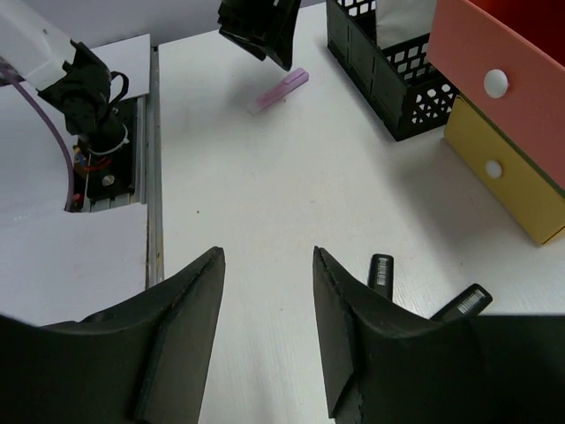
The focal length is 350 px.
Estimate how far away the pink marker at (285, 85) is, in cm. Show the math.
Actual size ≈ 11.6 cm
Edge pixels: (249, 111), (306, 71)
Size in pixels = √((306 - 249)² + (111 - 71)²) = 70 px
Depth = focal length × actual size / size in pixels = 350 × 11.6 / 70 = 58.0 cm
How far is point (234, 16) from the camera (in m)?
0.42
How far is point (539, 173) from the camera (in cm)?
33.7
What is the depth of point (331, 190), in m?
0.46
